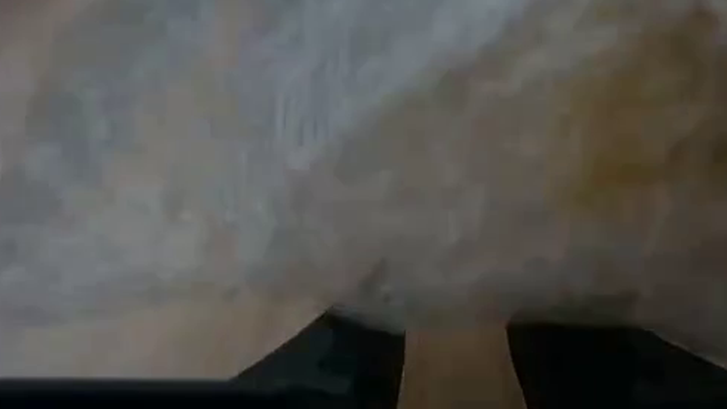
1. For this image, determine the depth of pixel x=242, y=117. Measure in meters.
Approximately 0.162 m
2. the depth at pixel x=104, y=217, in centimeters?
Approximately 15.6 cm
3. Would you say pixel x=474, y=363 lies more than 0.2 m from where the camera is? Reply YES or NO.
NO
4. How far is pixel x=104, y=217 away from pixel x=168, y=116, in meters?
Approximately 0.040 m
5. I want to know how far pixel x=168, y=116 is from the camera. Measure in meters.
Approximately 0.173 m
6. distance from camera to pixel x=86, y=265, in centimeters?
Approximately 14.9 cm
